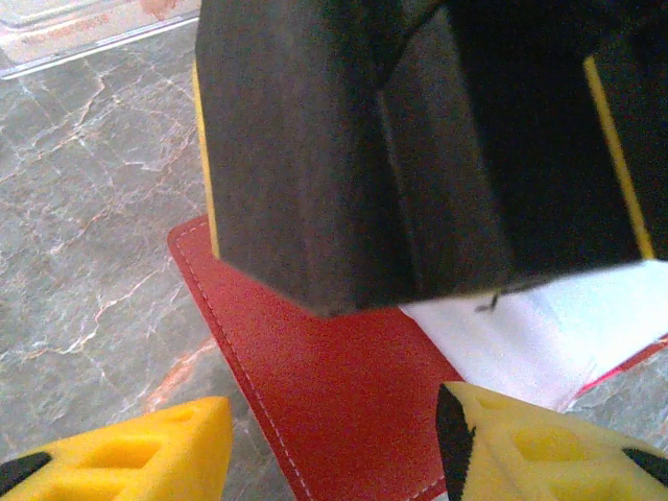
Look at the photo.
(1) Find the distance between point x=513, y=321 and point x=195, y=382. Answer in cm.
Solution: roughly 9.4 cm
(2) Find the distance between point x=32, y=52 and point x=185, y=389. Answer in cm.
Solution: roughly 12.6 cm
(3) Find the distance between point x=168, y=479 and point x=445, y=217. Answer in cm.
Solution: roughly 5.9 cm
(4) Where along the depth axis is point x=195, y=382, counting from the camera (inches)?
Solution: roughly 4.9 in
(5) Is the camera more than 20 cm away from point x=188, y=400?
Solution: no
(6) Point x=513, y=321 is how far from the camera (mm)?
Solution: roughly 113 mm
